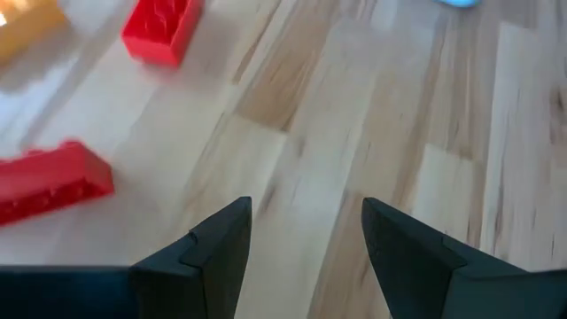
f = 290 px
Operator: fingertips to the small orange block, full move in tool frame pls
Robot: left by 16.9 cm, up by 8.0 cm, forward by 10.0 cm
